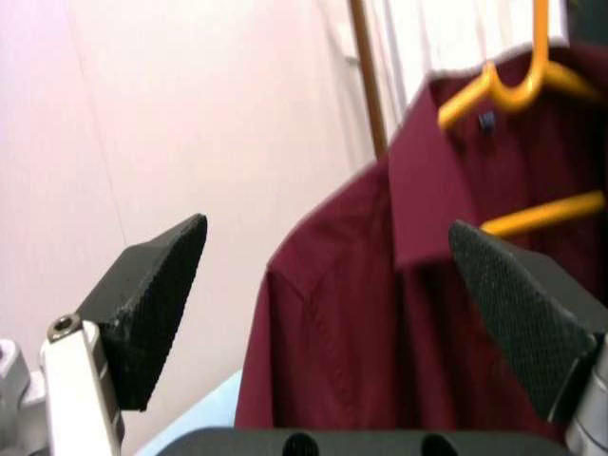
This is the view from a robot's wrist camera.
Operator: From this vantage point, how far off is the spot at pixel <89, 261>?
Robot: ~559 millimeters
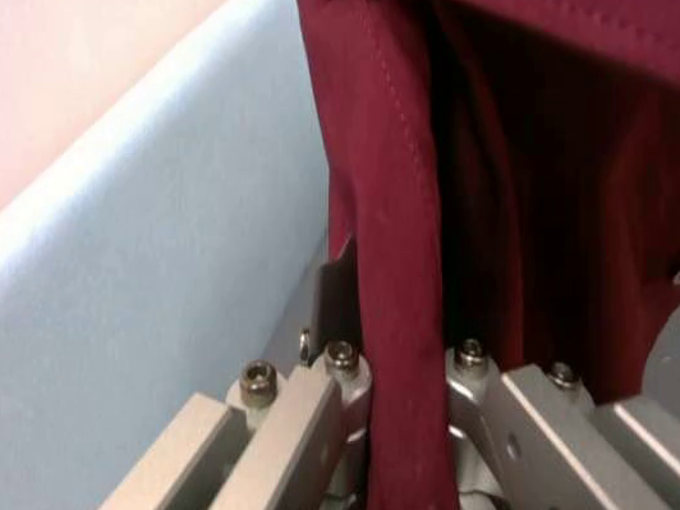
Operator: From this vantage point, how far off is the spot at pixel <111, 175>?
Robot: ~530 millimeters
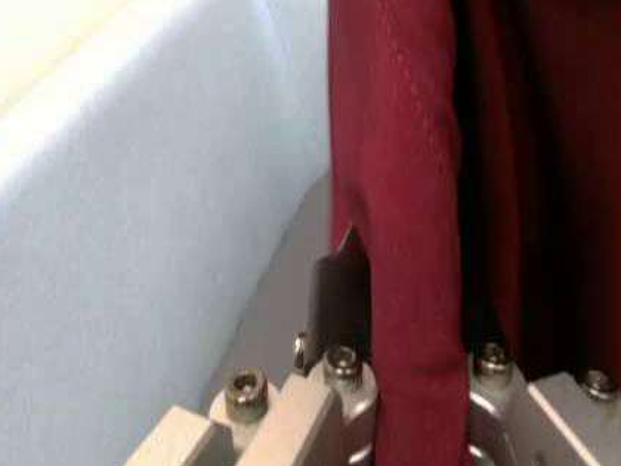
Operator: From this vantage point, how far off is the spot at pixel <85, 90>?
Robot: ~606 millimeters
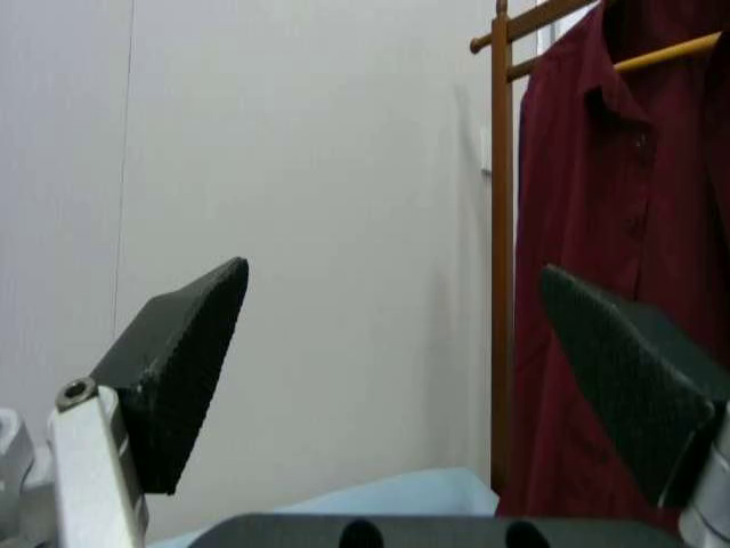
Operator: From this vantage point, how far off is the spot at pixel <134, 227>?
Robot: ~533 millimeters
